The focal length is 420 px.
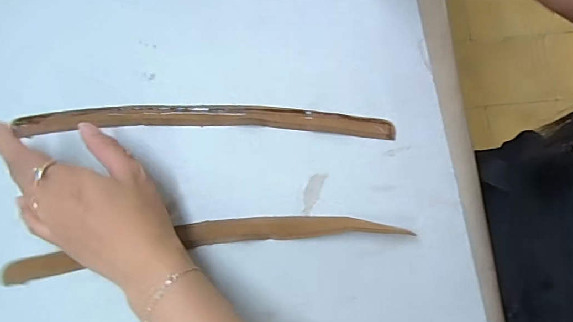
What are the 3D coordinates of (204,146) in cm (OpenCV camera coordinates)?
(-6.9, -1.3, 35.3)

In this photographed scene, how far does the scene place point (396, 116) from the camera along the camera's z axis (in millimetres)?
350

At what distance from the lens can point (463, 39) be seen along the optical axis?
3.799ft

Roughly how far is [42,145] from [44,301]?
0.128 metres

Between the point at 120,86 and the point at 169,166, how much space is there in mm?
86

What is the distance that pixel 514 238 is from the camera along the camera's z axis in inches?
13.50

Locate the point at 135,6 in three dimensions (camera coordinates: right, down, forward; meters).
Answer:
(-0.137, -0.140, 0.382)

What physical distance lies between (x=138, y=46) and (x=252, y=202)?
0.568ft

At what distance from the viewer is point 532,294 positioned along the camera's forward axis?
0.315 m

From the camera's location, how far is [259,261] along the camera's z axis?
32.9 cm

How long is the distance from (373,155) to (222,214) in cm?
13.3

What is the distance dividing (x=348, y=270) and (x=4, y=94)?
330 mm

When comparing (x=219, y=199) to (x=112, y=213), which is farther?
(x=219, y=199)

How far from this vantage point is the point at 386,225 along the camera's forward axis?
32.9 centimetres

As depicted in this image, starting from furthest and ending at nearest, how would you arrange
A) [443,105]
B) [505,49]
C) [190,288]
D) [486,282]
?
1. [505,49]
2. [443,105]
3. [486,282]
4. [190,288]

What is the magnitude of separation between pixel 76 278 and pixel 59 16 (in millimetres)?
232

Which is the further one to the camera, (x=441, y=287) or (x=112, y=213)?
(x=441, y=287)

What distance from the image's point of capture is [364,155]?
1.132 feet

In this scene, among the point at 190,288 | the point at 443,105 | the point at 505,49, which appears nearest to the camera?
the point at 190,288

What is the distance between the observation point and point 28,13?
388mm

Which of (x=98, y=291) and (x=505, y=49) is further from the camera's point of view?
(x=505, y=49)

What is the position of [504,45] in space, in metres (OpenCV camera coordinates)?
(0.605, -0.321, 1.131)

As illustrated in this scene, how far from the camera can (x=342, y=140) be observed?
1.146 ft
